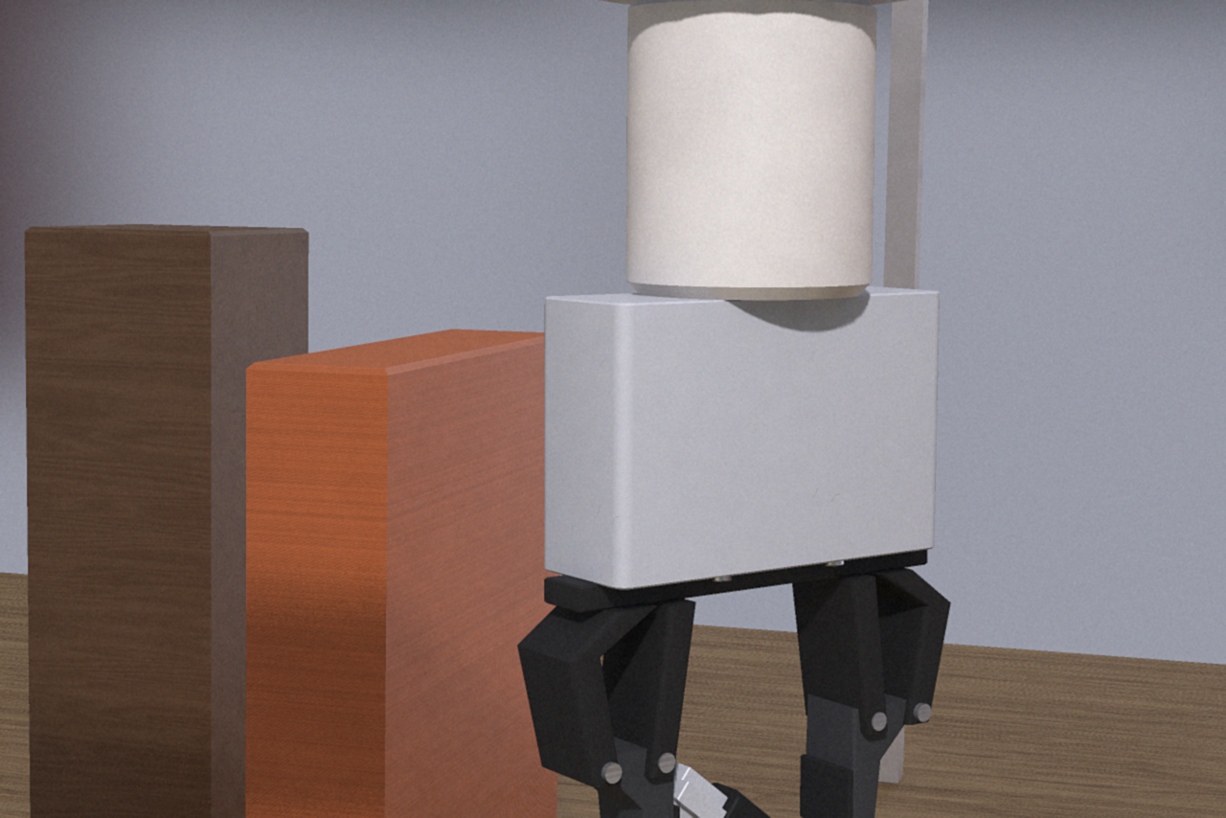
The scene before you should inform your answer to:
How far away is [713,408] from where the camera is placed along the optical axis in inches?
19.02

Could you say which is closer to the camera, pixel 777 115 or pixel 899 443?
pixel 777 115

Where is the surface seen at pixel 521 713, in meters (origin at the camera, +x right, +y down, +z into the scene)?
(-0.070, 0.234, 1.665)

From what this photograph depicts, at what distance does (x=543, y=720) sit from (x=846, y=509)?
0.286ft

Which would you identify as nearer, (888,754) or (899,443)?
(899,443)

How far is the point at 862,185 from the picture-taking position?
489 millimetres

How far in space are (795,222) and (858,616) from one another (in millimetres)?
102

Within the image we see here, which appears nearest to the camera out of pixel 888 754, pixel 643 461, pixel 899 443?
pixel 643 461

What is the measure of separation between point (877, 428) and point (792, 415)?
0.03m

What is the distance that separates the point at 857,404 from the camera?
50.8cm

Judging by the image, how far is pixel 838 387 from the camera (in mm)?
504

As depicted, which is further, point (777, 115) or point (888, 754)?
point (888, 754)

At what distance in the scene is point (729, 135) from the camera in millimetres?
475

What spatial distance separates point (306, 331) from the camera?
203.6 cm

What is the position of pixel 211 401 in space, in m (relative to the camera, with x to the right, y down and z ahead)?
(-0.343, -0.006, 1.851)

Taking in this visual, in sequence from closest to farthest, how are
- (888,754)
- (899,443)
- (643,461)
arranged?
1. (643,461)
2. (899,443)
3. (888,754)

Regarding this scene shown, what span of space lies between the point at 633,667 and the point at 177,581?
1435 mm

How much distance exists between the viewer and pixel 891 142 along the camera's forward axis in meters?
3.44

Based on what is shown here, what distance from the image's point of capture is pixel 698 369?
0.48m

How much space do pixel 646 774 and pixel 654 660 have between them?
2.6cm

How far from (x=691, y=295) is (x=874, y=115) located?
6.0 cm

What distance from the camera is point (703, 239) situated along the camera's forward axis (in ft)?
1.57

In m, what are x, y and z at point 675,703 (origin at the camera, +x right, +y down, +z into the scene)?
(0.014, 0.067, 0.489)
